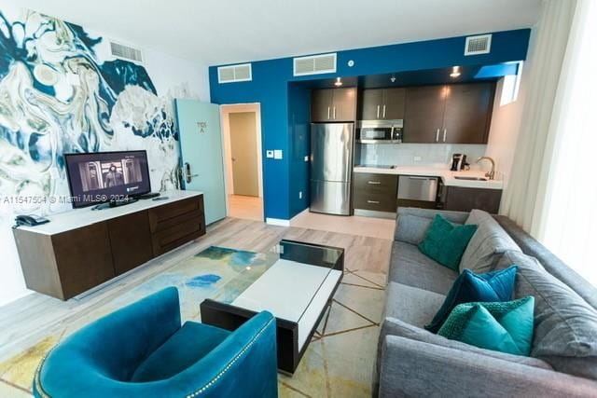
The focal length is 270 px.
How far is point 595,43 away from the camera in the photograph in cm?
154

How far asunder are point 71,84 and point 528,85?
4.37 metres

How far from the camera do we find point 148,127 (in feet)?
11.7

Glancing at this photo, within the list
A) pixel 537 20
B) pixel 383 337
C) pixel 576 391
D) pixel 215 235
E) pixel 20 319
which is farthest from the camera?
pixel 215 235

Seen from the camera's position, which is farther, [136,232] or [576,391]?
[136,232]

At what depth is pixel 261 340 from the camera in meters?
1.13

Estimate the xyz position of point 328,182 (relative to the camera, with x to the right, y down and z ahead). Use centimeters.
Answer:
(57, -31, 512)

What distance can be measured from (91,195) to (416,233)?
3.32m

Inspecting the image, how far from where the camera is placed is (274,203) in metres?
4.62

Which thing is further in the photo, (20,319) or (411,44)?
(411,44)

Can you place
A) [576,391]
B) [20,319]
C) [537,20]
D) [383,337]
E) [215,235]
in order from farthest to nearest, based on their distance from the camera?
[215,235], [537,20], [20,319], [383,337], [576,391]

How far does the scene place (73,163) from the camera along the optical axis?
265cm

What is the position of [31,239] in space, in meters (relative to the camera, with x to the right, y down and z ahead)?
(-2.25, 0.34, 2.30)

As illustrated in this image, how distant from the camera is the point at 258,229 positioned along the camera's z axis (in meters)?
4.36

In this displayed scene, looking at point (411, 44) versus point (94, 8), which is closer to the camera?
point (94, 8)

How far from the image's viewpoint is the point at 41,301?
2479 mm

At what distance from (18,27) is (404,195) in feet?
16.3

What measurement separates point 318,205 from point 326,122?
5.11 feet

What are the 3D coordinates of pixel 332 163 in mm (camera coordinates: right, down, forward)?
(621, -647, 4988)

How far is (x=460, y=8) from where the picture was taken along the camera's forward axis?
2.50 meters

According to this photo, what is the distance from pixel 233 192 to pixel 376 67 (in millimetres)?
4521

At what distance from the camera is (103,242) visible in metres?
2.56

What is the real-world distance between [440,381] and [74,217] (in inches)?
123
